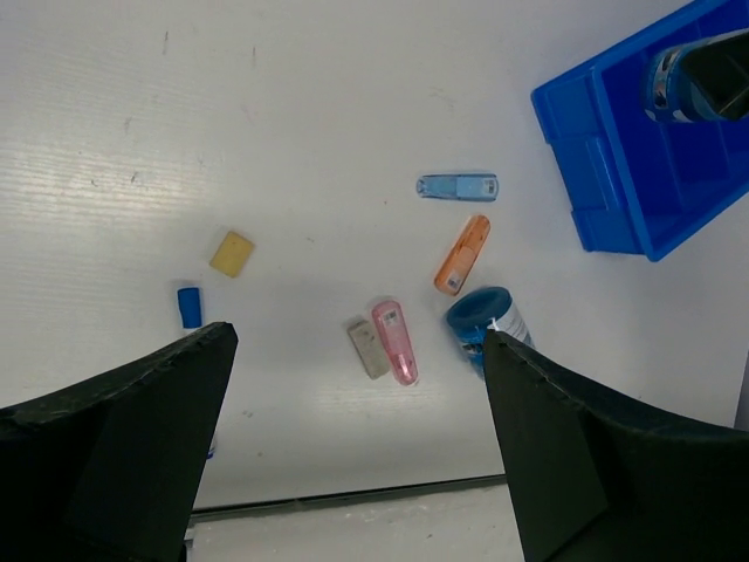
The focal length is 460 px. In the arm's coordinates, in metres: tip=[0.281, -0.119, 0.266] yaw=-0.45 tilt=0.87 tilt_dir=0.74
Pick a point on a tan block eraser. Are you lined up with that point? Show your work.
Tan block eraser: at (232, 254)
Going straight down, the gripper lands at: (245, 278)
Offset right in the picture ~ -0.010 m
Offset up in the picture ~ 0.019 m
Picture right, in the arm's axes = (cos(yaw), sin(yaw)) = (cos(-0.45), sin(-0.45)) = (0.900, -0.435)
Picture up, in the arm's axes = (-sin(yaw), cos(yaw)) = (0.435, 0.900)
Move = offset right * picture right + offset up * picture up = -0.010 * (0.900, -0.435) + 0.019 * (0.435, 0.900) = (-0.001, 0.021) m
Target = tip + move = (0.281, -0.119) + (-0.001, 0.021) = (0.280, -0.098) m
Distance to move = sqrt((-0.001)**2 + 0.021**2) = 0.021 m
Lined up (within 0.02 m)? 0.021 >= 0.02, so no
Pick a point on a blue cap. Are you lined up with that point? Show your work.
Blue cap: at (189, 297)
Going straight down, the gripper lands at: (245, 278)
Offset right in the picture ~ -0.044 m
Offset up in the picture ~ -0.014 m
Picture right, in the arm's axes = (cos(yaw), sin(yaw)) = (cos(-0.45), sin(-0.45)) = (0.900, -0.435)
Picture up, in the arm's axes = (-sin(yaw), cos(yaw)) = (0.435, 0.900)
Move = offset right * picture right + offset up * picture up = -0.044 * (0.900, -0.435) + (-0.014) * (0.435, 0.900) = (-0.046, 0.007) m
Target = tip + move = (0.281, -0.119) + (-0.046, 0.007) = (0.235, -0.112) m
Distance to move = sqrt((-0.046)**2 + 0.007**2) = 0.047 m
Lined up (within 0.02 m)? 0.047 >= 0.02, so no
